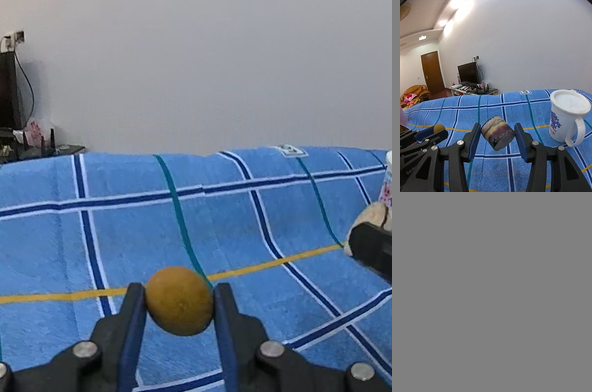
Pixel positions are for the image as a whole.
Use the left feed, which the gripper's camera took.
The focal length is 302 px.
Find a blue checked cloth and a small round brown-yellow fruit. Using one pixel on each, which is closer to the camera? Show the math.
Blue checked cloth: at (39, 253), depth ≈ 20.7 cm
Small round brown-yellow fruit: at (179, 300), depth ≈ 10.7 cm
Comparison: 10.7 < 20.7
Answer: small round brown-yellow fruit
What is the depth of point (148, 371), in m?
0.157
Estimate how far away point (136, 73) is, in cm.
118.5
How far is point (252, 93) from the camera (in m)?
1.073
